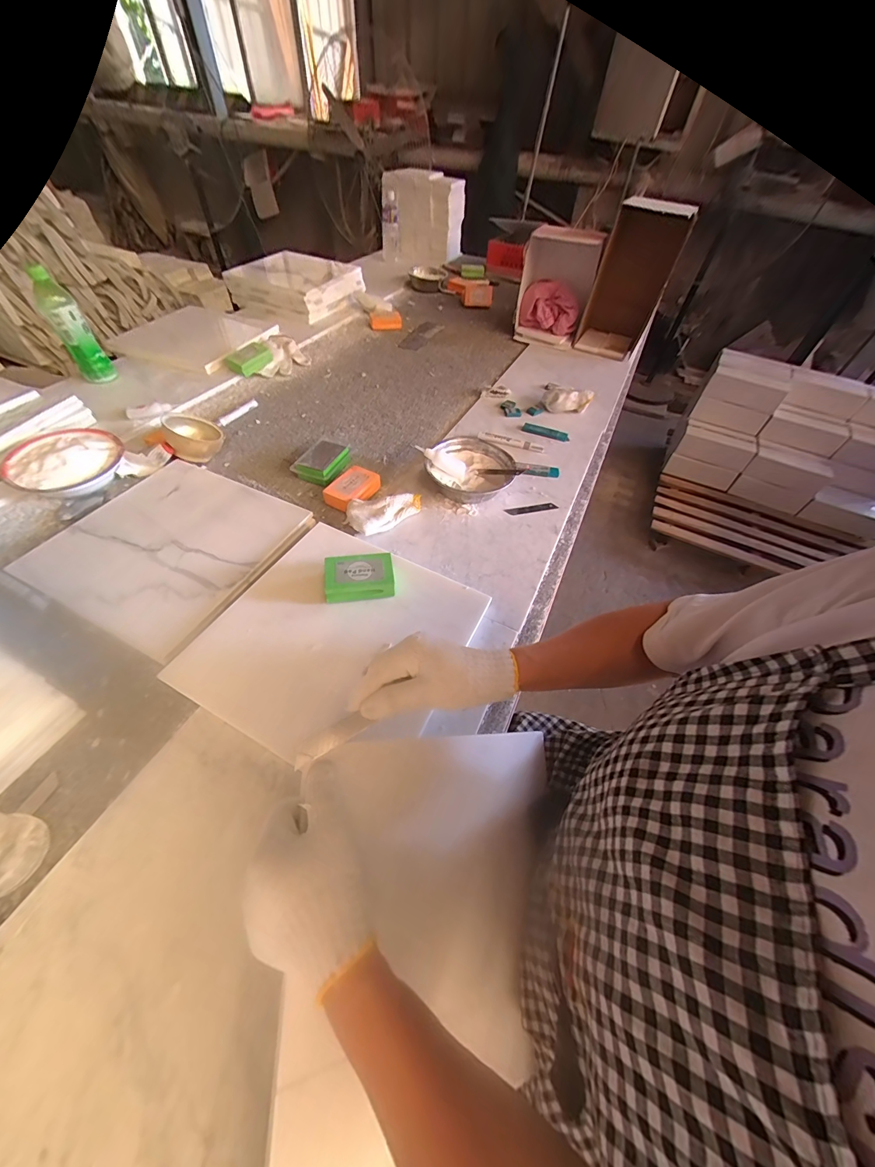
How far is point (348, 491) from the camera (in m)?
0.67
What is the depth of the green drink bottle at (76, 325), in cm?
79.7
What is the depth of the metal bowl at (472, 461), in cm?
70.7
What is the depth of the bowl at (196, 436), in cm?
71.7
